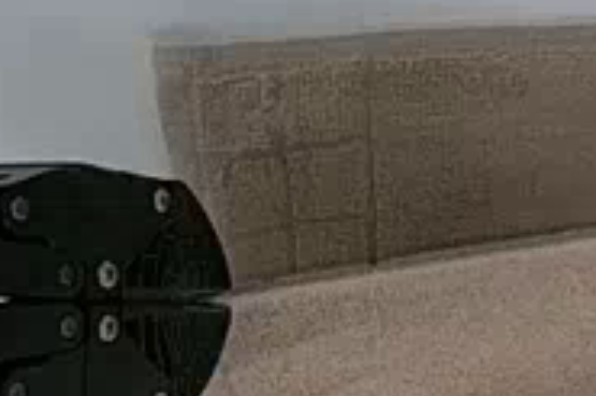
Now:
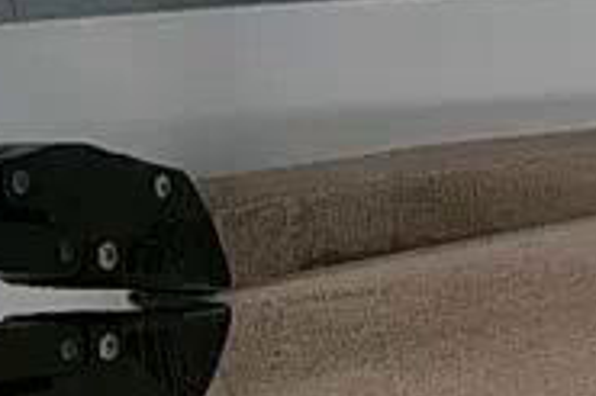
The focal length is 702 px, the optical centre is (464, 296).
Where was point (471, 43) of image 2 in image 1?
out of view
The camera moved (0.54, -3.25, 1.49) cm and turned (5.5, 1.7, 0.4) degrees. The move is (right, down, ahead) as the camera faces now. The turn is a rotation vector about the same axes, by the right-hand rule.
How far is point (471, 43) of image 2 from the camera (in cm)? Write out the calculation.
In image 1: out of view, so can't triangulate
Depth by eye ≈ 22.1 cm
